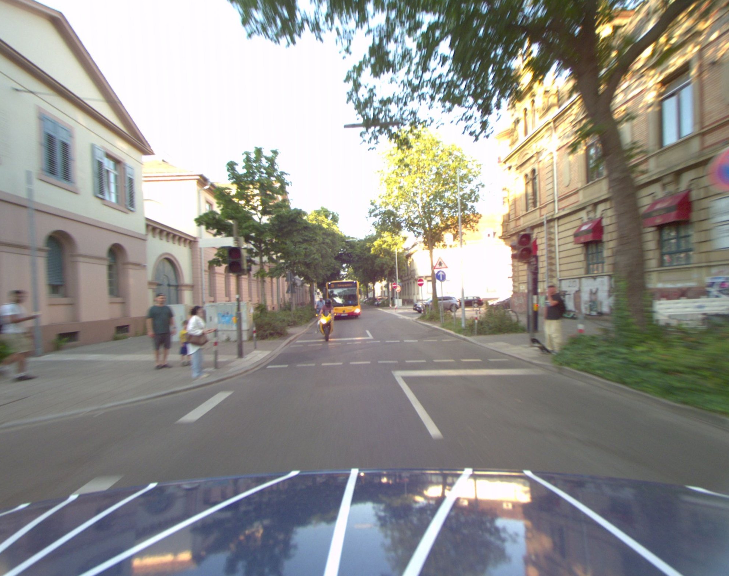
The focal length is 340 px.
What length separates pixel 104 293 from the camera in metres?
12.5

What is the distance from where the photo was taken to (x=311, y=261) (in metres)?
23.3

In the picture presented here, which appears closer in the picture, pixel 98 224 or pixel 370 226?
pixel 98 224

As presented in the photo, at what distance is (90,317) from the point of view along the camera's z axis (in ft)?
38.7

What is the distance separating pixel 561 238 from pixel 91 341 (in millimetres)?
20680

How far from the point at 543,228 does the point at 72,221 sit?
2087 cm

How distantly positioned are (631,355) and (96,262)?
628 inches

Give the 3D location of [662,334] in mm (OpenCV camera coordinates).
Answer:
(5569, 897, 6434)

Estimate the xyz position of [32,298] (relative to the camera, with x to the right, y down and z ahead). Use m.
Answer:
(-9.47, 0.31, 9.30)

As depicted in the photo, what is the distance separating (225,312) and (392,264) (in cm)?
3732

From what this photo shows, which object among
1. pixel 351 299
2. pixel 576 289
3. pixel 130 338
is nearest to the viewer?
pixel 130 338

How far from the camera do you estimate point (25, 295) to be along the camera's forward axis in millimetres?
9397

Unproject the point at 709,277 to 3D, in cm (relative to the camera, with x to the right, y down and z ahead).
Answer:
(1019, -29, 1025)

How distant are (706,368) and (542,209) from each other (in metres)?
15.7

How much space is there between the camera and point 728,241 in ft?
14.0

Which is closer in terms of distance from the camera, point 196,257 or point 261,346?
point 261,346

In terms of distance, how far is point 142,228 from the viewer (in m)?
15.2

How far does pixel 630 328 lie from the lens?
5745 millimetres

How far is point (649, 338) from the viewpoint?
18.6 feet

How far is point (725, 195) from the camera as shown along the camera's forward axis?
4.30 meters

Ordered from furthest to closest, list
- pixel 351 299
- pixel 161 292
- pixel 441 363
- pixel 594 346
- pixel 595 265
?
1. pixel 351 299
2. pixel 161 292
3. pixel 595 265
4. pixel 441 363
5. pixel 594 346

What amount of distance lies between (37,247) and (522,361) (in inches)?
561

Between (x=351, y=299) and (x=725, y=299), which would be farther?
(x=351, y=299)
